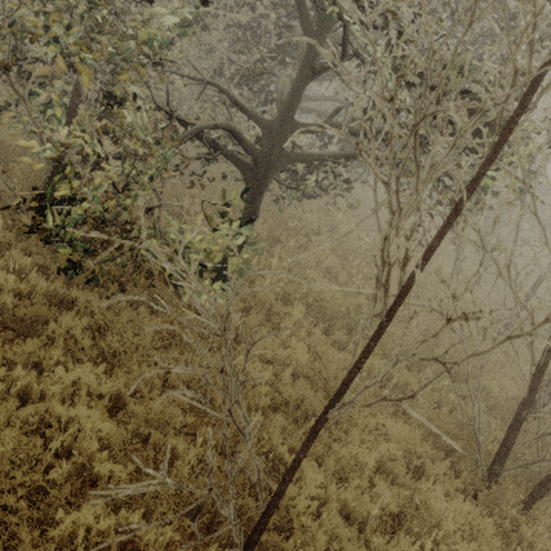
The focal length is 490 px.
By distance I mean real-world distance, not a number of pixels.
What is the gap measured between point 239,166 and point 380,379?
18.2 ft

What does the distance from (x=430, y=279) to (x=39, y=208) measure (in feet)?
35.5

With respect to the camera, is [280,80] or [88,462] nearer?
[88,462]

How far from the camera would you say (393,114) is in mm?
3179

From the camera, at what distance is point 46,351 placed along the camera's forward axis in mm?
5827

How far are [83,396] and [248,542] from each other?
2.10 m

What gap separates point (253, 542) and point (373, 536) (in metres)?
1.47

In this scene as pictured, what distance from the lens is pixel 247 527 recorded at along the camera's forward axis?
192 inches

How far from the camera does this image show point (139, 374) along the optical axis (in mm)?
6019

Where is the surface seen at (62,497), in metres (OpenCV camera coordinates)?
(-1.72, 1.79, 4.36)

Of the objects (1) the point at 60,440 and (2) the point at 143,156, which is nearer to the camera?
(1) the point at 60,440

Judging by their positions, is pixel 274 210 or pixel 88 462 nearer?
pixel 88 462

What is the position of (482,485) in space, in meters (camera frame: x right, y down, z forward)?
(2.81, 2.79, 6.70)

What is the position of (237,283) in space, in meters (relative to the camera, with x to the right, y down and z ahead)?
(-0.23, 0.04, 3.24)

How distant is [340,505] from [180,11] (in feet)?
17.2

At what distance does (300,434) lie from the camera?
6.18m

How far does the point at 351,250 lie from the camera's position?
42.9 ft

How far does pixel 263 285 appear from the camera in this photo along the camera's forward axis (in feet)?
28.8

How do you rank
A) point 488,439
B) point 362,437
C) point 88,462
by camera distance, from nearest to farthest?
point 88,462 → point 362,437 → point 488,439

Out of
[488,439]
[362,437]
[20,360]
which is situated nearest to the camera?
[20,360]

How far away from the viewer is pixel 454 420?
776 centimetres

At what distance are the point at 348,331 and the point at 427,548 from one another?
461 centimetres

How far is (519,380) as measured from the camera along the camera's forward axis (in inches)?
415
